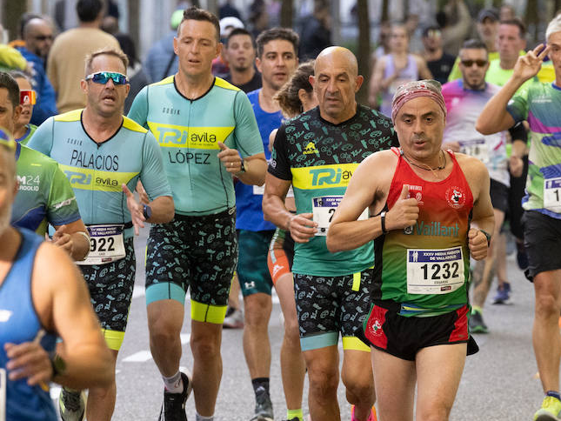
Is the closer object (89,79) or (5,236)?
(5,236)

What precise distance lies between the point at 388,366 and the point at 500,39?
1247 centimetres

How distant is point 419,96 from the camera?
529 inches

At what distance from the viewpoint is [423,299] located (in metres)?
13.5

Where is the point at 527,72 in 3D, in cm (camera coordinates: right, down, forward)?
(122, -68, 1803)

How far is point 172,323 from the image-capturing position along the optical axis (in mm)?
16112

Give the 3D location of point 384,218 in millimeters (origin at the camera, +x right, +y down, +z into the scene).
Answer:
(377, 30, 13192)

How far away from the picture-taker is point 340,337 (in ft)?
53.5

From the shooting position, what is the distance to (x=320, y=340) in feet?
51.2

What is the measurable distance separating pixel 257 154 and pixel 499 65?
32.0ft

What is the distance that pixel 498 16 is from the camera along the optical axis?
1664 inches

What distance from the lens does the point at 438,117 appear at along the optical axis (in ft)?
44.2

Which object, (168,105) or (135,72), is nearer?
(168,105)

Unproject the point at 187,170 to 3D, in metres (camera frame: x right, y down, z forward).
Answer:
(-0.42, -0.18, 16.55)

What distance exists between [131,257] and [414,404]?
4.62 feet

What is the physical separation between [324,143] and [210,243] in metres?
1.08

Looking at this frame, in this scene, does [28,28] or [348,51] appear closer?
[348,51]

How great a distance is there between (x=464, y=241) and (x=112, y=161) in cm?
225

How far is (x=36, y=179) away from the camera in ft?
44.4

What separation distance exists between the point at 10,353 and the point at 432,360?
540 centimetres

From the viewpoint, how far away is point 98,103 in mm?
15288

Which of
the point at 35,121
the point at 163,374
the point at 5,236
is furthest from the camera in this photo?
the point at 35,121

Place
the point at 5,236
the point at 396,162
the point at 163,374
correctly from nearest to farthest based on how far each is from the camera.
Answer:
the point at 5,236, the point at 396,162, the point at 163,374
